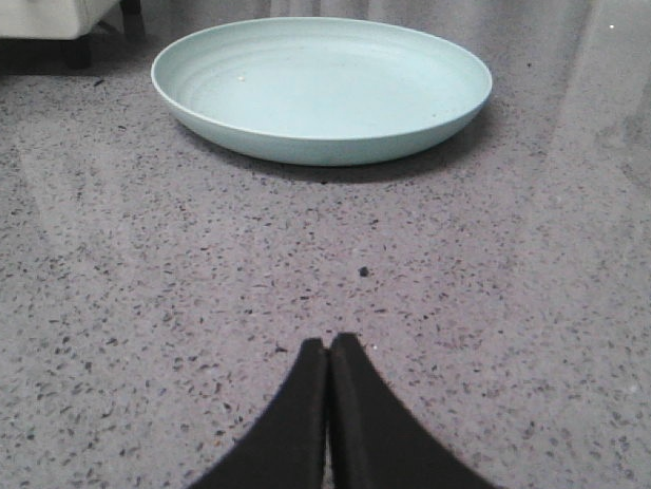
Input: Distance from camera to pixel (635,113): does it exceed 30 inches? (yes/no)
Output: no
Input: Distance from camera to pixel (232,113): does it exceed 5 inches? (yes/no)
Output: yes
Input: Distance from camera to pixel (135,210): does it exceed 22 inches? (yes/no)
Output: no
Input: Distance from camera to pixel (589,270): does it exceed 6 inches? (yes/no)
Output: yes
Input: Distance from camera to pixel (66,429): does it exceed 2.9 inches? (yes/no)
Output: yes
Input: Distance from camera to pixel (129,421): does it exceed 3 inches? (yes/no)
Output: yes
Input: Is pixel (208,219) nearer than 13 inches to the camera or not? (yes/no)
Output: yes
